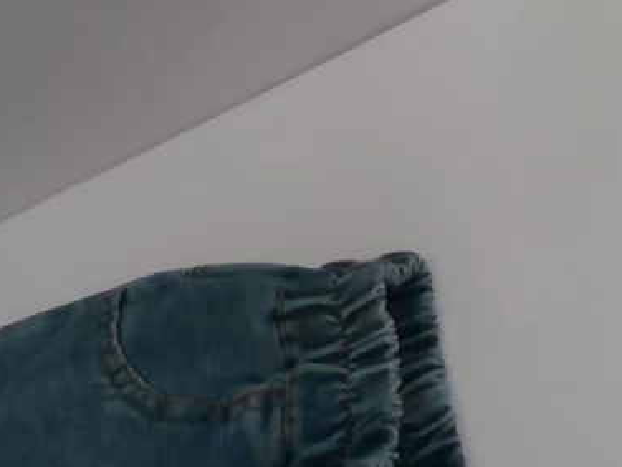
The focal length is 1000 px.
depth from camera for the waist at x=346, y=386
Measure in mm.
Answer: 381
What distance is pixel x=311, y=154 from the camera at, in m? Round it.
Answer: 0.48
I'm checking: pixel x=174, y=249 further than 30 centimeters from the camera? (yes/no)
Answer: Yes
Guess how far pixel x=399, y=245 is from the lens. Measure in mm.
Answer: 428
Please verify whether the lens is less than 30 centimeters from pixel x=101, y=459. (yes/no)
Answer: No
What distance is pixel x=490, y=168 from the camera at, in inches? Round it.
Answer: 17
